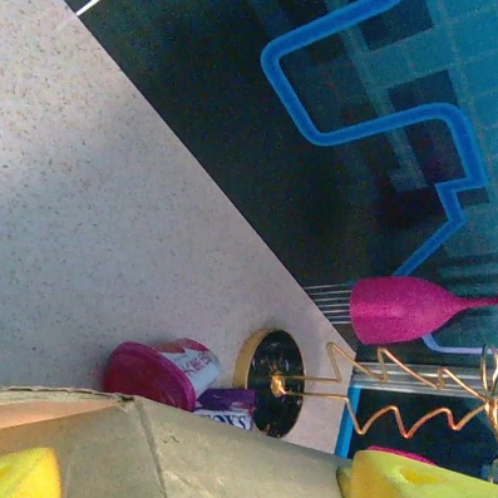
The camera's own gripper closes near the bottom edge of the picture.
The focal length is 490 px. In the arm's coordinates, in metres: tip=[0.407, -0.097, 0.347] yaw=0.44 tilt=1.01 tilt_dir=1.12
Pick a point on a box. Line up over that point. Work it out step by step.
Box: at (172, 486)
Where the gripper would land: (67, 443)
Offset right in the image ≈ 0.015 m
Offset up in the image ≈ -0.009 m
Image right, in the arm's axes = (cos(yaw), sin(yaw)) = (cos(0.44), sin(0.44)) = (0.905, 0.426)
Image up, in the arm's axes = (-sin(yaw), cos(yaw)) = (-0.426, 0.905)
Move = offset right × image right + offset up × image up = 0.015 × (0.905, 0.426) + (-0.009) × (-0.426, 0.905) = (0.017, -0.002) m
Target = tip + move = (0.407, -0.097) + (0.017, -0.002) = (0.424, -0.099) m
Distance to move = √(0.017² + (-0.002)²) = 0.017 m
Lined up before moving (within 0.02 m)? 0.017 < 0.02, so yes
